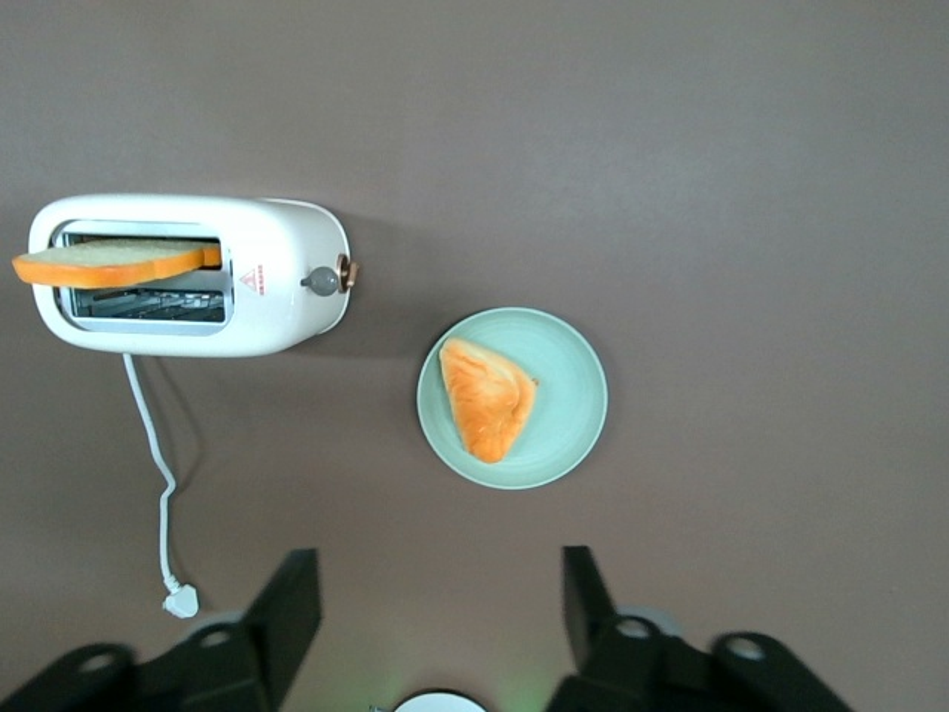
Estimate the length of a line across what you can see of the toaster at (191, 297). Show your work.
Real span: about 12.7 cm
Edges: (190, 354), (194, 196)
Apparent span = sqrt((194 - 190)^2 + (354 - 196)^2) = 158 px
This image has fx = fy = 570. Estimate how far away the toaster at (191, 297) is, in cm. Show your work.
Distance from the camera = focal length * real span / apparent span = 570 * 12.7 / 158 = 45.8 cm
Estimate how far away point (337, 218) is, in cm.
59.2
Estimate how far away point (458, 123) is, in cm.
56.8
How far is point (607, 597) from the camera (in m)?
0.11
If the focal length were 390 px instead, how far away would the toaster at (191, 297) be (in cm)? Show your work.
Distance from the camera = focal length * real span / apparent span = 390 * 12.7 / 158 = 31.3 cm
